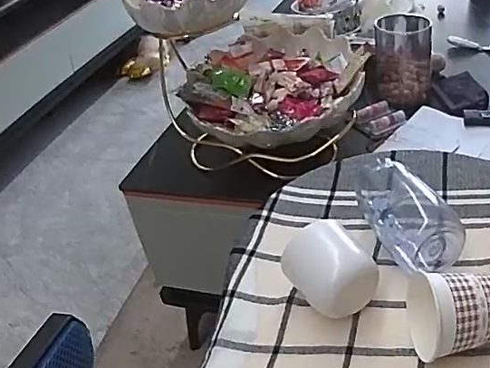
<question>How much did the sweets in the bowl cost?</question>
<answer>I can't tell what the sweets cost from the photo.</answer>
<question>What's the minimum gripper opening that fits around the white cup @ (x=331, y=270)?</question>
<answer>0.086m</answer>
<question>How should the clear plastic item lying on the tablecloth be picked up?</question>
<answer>Grip it gently around its sides, since thin plastic can crush and it may roll.</answer>
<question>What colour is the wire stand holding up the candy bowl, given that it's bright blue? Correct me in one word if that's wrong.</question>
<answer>Gold</answer>
